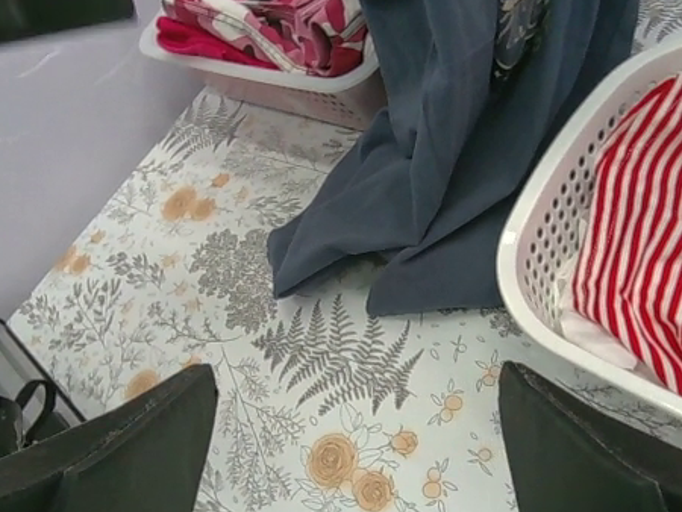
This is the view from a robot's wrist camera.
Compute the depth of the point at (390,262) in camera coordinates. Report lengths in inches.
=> 16.7
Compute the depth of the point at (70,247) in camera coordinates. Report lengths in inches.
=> 28.6
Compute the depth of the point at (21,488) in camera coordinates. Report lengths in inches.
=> 2.8
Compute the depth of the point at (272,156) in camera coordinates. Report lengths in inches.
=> 25.3
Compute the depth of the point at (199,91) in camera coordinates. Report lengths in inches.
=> 31.7
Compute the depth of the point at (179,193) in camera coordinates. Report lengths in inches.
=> 26.9
